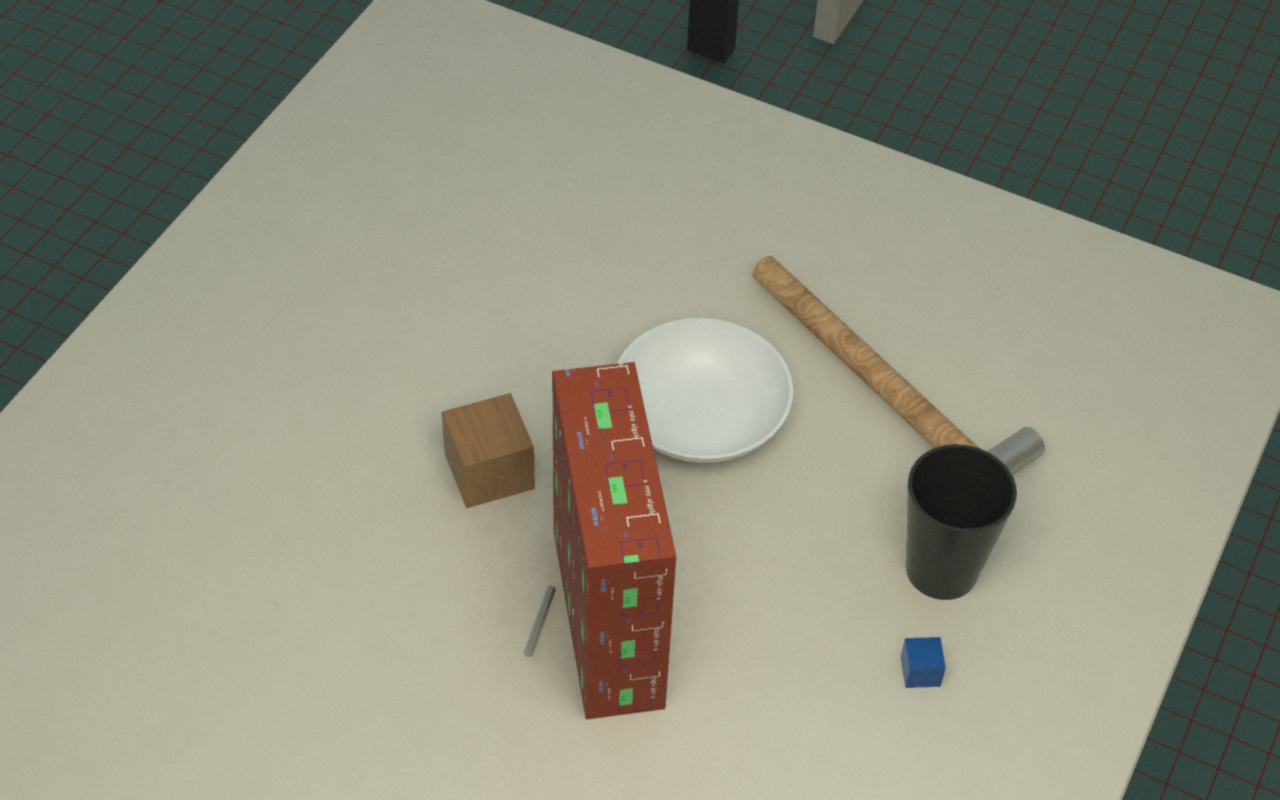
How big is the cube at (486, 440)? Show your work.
Actual span ≈ 7.8 cm
Endpoints: (475, 402), (502, 497)
Span in the image = √((502 - 475)² + (497 - 402)²) = 99 px
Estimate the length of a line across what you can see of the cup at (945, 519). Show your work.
Actual span ≈ 12.0 cm
Endpoints: (913, 585), (981, 449)
Span in the image = √((981 - 913)² + (585 - 449)²) = 152 px
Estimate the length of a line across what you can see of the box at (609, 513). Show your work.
Actual span ≈ 26.0 cm
Endpoints: (584, 367), (643, 711)
Span in the image = √((643 - 584)² + (711 - 367)²) = 349 px
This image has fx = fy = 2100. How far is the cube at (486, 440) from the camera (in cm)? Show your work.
Distance from the camera = focal length · actual span / span in the image = 2100 · 7.8 / 99 = 165.5 cm
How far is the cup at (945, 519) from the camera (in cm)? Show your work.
Distance from the camera = focal length · actual span / span in the image = 2100 · 12.0 / 152 = 165.8 cm
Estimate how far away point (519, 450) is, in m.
1.629
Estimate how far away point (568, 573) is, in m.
1.551
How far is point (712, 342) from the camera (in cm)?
175.0
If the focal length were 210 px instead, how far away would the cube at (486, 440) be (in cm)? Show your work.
Distance from the camera = focal length · actual span / span in the image = 210 · 7.8 / 99 = 16.5 cm
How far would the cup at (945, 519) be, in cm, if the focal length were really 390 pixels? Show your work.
Distance from the camera = focal length · actual span / span in the image = 390 · 12.0 / 152 = 30.8 cm
